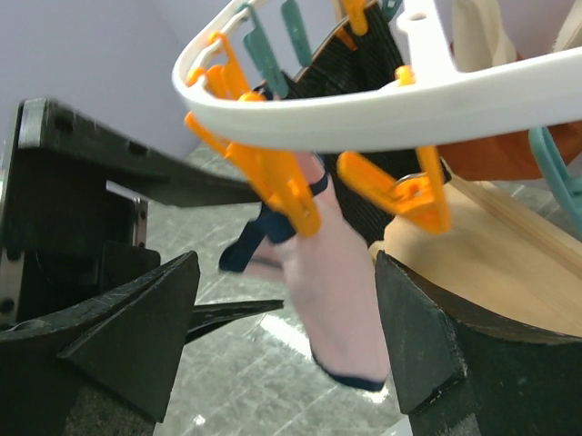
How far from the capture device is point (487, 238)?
55.2 cm

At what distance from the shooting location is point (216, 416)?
1.739 ft

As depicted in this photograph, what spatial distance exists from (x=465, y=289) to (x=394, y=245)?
12.9 centimetres

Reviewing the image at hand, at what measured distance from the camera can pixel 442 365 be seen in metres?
0.08

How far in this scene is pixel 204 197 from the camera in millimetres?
197

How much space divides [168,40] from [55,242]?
874 mm

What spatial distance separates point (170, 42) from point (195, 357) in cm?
73.9

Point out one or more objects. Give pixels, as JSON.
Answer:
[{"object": "underwear", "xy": [346, 291]}]

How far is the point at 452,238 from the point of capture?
22.56 inches

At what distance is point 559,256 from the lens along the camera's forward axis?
487mm

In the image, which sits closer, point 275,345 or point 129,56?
point 275,345

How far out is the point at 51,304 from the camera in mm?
150

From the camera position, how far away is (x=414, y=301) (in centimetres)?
9.9

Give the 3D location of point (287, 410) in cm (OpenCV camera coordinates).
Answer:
(-1.5, 27.5, 50.2)

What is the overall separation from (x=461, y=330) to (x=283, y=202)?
0.424ft

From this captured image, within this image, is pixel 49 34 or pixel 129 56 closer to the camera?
pixel 49 34

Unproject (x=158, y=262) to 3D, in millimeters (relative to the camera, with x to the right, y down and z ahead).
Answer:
(-85, 29, 218)

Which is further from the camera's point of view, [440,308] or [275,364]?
[275,364]
